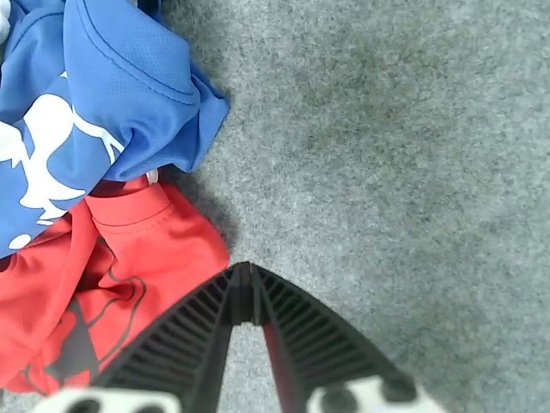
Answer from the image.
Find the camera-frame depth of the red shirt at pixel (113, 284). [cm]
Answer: 22.3 centimeters
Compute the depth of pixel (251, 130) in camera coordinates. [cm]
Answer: 22.6 centimeters
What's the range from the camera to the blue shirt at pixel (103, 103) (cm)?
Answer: 16.7 centimeters
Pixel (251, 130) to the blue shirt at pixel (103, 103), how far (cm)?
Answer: 8.5 centimeters
